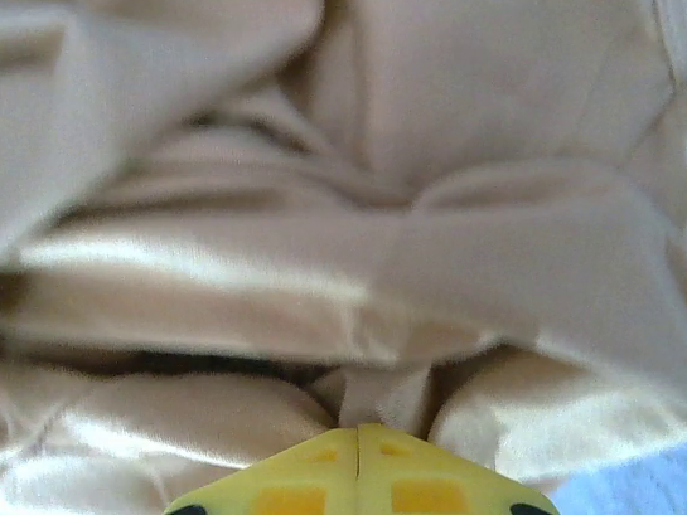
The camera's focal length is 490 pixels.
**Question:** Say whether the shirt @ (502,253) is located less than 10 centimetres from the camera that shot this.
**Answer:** yes

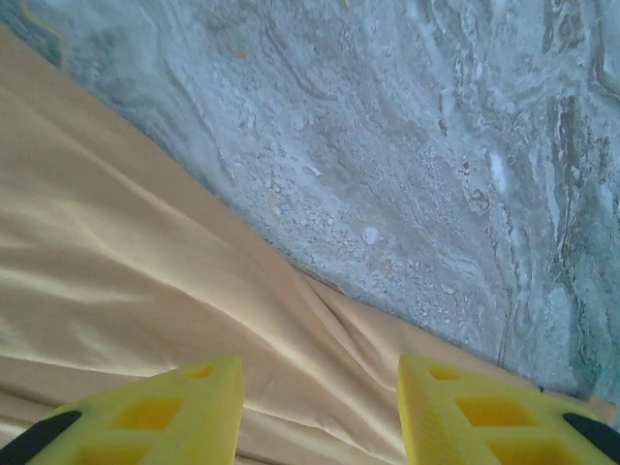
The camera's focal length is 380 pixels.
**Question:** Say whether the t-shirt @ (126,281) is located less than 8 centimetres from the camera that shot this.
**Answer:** no

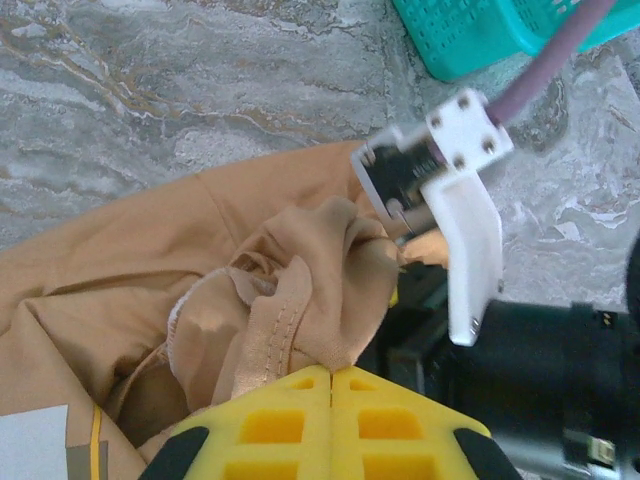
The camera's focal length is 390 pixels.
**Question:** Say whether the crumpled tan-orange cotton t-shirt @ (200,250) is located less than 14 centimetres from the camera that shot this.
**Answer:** no

